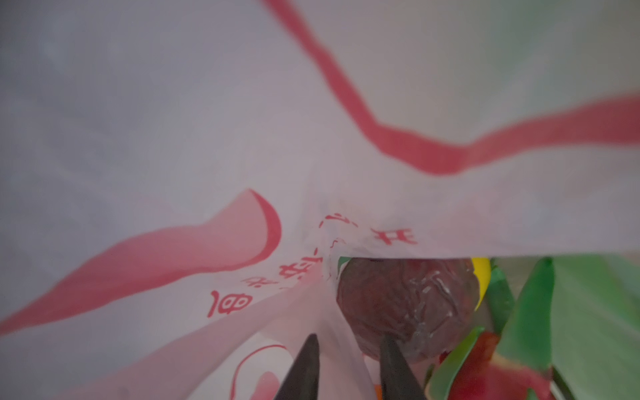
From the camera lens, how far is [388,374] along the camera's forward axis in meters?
0.071

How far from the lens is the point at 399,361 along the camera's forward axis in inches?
2.99

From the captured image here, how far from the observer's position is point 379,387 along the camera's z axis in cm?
13.2
